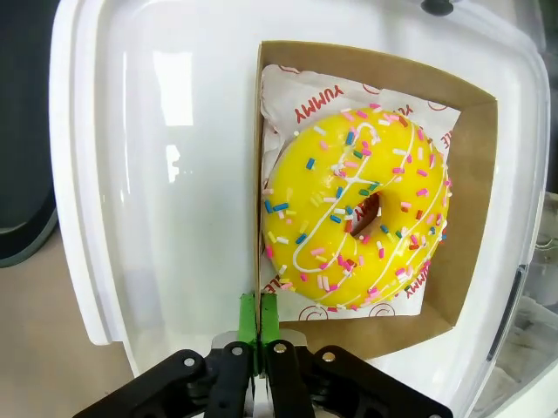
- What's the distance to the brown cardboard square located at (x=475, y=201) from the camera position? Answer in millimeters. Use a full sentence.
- From the lens, the brown cardboard square located at (x=475, y=201) is about 144 millimetres away.
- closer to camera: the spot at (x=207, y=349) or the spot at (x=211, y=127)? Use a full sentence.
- Of the spot at (x=207, y=349) and the spot at (x=211, y=127), the lower depth value goes to the spot at (x=211, y=127).
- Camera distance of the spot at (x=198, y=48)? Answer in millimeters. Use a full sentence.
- As far as I can tell, the spot at (x=198, y=48) is 117 millimetres from the camera.
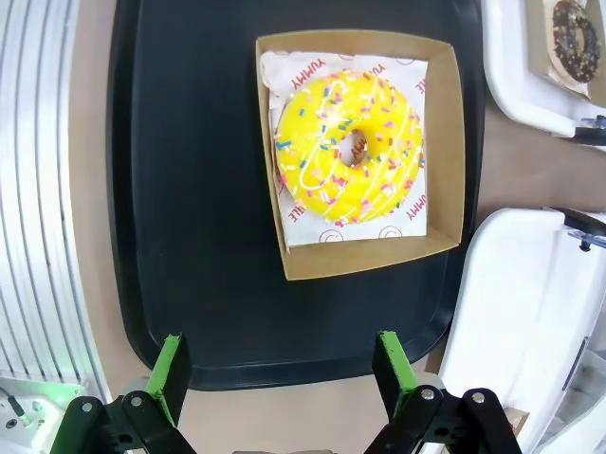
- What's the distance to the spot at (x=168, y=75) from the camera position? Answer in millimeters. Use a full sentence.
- From the lens, the spot at (x=168, y=75) is about 192 millimetres away.
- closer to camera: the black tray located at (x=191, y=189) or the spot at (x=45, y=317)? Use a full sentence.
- Of the black tray located at (x=191, y=189) and the spot at (x=45, y=317), the lower depth value goes to the black tray located at (x=191, y=189).
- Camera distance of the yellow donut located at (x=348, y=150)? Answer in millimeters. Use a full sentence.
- As far as I can tell, the yellow donut located at (x=348, y=150) is 213 millimetres from the camera.
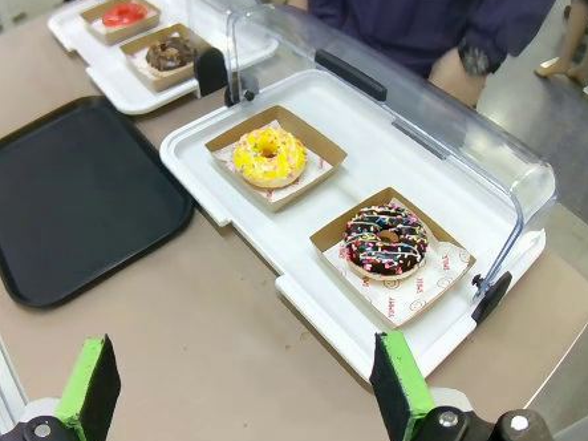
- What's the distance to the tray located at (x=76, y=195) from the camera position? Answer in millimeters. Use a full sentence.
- From the lens, the tray located at (x=76, y=195) is about 606 millimetres away.
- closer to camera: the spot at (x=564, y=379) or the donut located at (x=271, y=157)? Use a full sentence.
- Of the spot at (x=564, y=379) and the donut located at (x=271, y=157), the lower depth value goes to the donut located at (x=271, y=157).
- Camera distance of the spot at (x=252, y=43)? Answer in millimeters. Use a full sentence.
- As far as I can tell, the spot at (x=252, y=43) is 645 millimetres from the camera.
